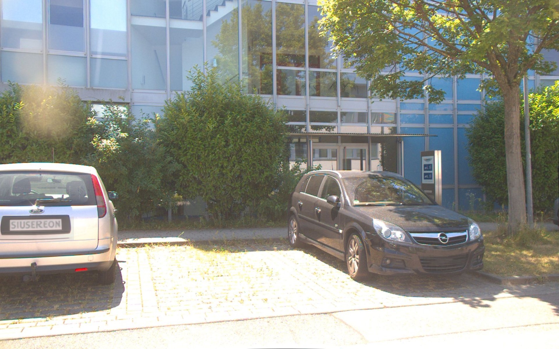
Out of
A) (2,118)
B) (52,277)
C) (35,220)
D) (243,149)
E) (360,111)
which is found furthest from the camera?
(360,111)

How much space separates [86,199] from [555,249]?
7912 millimetres

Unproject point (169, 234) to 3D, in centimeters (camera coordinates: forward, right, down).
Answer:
(1037, -253, 132)

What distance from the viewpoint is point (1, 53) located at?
1362 centimetres

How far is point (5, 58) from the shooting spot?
13.7 metres

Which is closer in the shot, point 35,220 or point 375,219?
point 35,220

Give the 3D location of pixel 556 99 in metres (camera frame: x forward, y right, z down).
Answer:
(14.36, 8.34, -2.10)

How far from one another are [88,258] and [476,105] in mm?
16720

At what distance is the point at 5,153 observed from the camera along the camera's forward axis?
10026 millimetres

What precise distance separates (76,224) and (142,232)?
17.7 ft

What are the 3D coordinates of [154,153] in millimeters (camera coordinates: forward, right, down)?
(10954, -3015, -408)

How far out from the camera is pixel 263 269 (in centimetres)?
724

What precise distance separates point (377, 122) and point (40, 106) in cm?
1276

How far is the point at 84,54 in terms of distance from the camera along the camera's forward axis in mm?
14459

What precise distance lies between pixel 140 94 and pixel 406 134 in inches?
381

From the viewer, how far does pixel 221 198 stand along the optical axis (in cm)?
1187

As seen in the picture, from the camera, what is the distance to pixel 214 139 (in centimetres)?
1141

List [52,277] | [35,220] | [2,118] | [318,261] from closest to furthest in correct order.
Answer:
[35,220] → [52,277] → [318,261] → [2,118]

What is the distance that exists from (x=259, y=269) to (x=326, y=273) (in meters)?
1.02

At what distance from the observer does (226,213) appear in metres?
12.3

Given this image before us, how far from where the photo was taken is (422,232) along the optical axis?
20.0 feet

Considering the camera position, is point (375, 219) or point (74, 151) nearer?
point (375, 219)

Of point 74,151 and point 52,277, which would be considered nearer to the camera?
point 52,277
